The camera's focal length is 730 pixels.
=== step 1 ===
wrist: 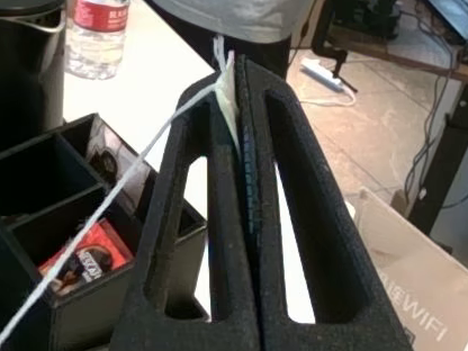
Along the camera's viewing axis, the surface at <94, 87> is 0.84 metres out.
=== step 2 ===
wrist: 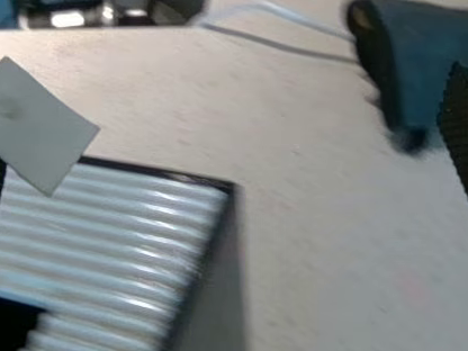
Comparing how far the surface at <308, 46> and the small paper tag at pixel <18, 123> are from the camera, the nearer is the small paper tag at pixel <18, 123>.
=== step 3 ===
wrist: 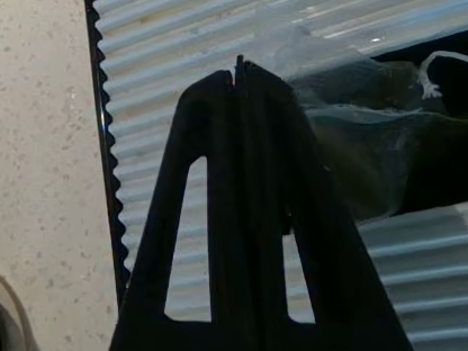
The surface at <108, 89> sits 0.16 metres from the camera.
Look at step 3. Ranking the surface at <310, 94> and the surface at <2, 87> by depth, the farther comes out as the surface at <2, 87>.
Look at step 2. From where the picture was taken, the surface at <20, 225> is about 0.20 metres away.
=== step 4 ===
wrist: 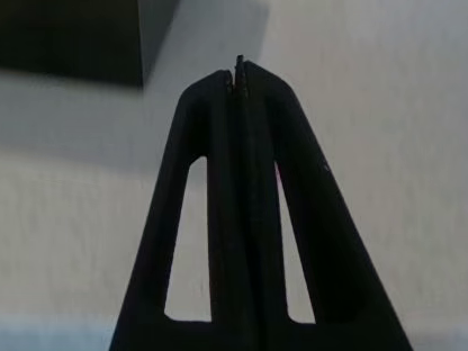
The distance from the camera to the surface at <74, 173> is 0.33 metres.
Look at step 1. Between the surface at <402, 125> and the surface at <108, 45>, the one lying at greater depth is the surface at <402, 125>.
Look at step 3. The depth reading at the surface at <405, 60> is 0.14 metres.
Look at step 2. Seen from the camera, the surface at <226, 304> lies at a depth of 0.21 metres.
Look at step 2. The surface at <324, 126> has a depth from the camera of 0.46 metres.
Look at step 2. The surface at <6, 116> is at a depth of 0.11 metres.
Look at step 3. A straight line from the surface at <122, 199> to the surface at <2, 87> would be 0.25 metres long.
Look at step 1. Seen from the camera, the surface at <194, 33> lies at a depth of 1.17 metres.
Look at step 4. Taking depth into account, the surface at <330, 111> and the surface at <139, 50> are 0.10 metres apart.
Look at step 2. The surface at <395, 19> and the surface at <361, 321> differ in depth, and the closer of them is the surface at <361, 321>.
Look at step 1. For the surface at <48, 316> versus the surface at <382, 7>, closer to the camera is the surface at <48, 316>.
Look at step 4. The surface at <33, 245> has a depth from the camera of 0.30 metres.
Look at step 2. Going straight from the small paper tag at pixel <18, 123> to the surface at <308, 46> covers 0.43 metres.
